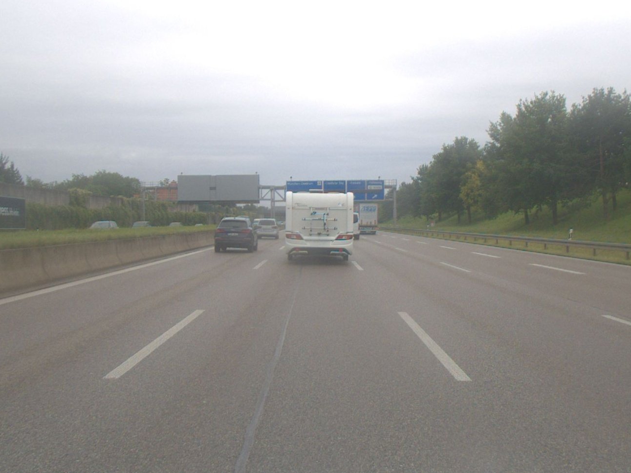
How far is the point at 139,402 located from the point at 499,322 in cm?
700

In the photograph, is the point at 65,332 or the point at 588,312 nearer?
the point at 65,332

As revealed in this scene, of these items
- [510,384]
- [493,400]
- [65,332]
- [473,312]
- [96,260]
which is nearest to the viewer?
[493,400]

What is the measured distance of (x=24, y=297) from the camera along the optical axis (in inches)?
606

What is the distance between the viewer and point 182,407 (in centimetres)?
665

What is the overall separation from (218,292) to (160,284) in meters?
2.38

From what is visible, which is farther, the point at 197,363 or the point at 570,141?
the point at 570,141

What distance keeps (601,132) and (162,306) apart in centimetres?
6135

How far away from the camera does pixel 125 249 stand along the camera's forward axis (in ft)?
88.2

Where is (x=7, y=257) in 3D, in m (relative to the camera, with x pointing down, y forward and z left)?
(0.41, 16.71, 6.46)

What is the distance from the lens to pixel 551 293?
17.7 m

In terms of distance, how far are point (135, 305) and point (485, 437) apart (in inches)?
385

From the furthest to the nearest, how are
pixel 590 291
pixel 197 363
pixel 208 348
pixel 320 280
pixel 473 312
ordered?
pixel 320 280, pixel 590 291, pixel 473 312, pixel 208 348, pixel 197 363

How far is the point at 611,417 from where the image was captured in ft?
21.1

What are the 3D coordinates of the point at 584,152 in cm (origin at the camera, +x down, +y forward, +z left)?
(-753, 7341, -2525)

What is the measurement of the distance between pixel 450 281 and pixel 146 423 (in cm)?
1586

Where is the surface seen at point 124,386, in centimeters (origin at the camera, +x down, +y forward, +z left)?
(133, 740, 177)

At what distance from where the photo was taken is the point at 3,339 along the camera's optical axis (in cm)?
1026

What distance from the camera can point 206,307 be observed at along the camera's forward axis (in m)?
14.2

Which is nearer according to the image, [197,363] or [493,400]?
[493,400]

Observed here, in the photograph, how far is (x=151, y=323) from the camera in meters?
12.0

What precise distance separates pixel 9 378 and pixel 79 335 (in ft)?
9.96

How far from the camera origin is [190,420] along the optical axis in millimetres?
6159
